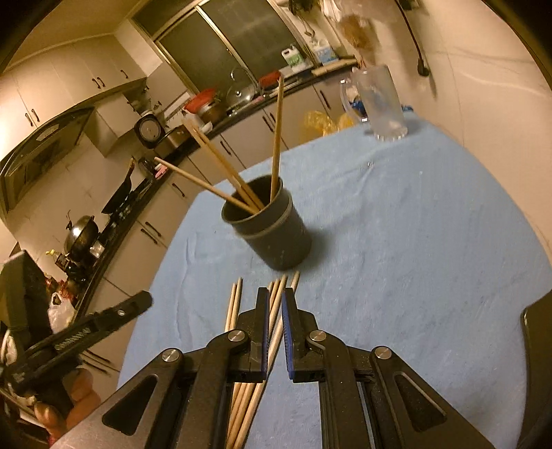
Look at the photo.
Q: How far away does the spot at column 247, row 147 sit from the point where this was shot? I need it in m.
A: The spot at column 247, row 147 sits about 1.447 m away.
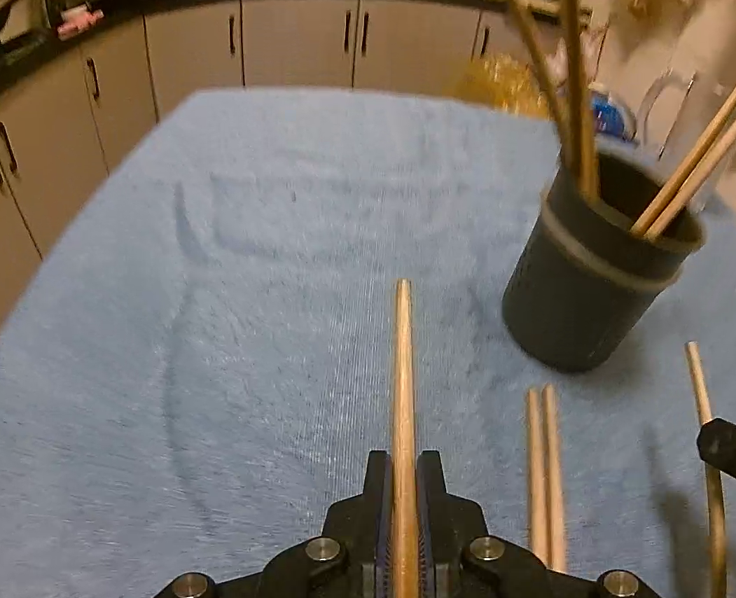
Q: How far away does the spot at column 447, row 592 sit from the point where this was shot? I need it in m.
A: The spot at column 447, row 592 sits about 0.062 m away.
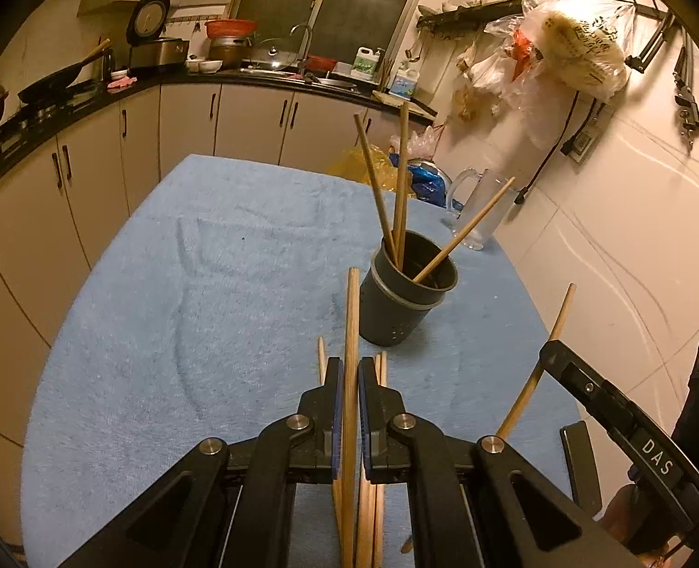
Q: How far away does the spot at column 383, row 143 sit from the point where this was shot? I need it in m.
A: The spot at column 383, row 143 sits about 1.340 m away.
